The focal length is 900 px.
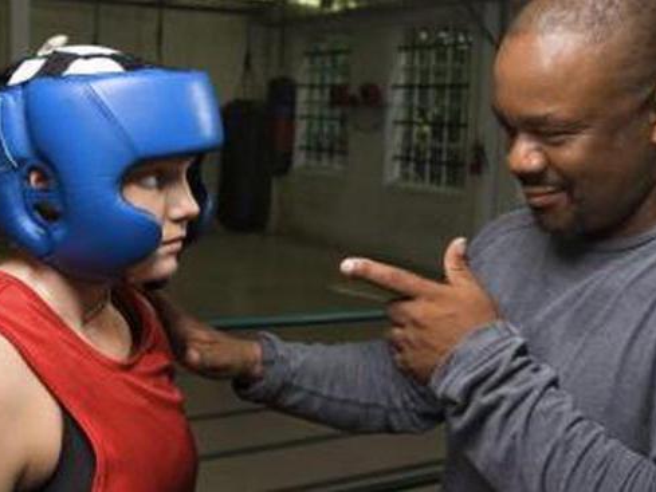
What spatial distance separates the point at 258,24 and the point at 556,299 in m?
10.8

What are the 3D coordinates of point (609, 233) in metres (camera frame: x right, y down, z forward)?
(0.33, -0.01, 1.08)

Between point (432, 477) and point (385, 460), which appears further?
point (385, 460)

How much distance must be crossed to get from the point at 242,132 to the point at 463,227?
8.09ft

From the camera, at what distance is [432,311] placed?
103 centimetres

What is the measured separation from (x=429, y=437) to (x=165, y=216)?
3.39m

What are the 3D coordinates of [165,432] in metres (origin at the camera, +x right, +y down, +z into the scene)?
(-0.19, 0.22, 1.05)

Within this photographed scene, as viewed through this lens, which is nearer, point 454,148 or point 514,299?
point 514,299

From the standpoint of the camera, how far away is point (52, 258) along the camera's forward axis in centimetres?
92

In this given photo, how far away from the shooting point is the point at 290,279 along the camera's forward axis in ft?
28.2

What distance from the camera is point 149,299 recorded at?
4.19 ft

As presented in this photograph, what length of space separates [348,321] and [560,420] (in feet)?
3.28

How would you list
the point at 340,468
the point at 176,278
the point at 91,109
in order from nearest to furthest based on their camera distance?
1. the point at 91,109
2. the point at 340,468
3. the point at 176,278

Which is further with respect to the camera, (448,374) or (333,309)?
(333,309)

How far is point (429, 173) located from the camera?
9.43 m

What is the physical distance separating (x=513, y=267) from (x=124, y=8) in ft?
33.4

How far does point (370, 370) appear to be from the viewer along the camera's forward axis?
1.34 meters

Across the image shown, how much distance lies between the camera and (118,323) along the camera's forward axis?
1136 mm

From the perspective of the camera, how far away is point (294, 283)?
837cm

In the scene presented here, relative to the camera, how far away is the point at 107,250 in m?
0.91

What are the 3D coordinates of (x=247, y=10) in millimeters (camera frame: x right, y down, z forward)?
(-1015, -2976, 11320)

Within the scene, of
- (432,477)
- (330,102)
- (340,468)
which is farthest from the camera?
(330,102)

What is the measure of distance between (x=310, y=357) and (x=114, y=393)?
1.38 ft
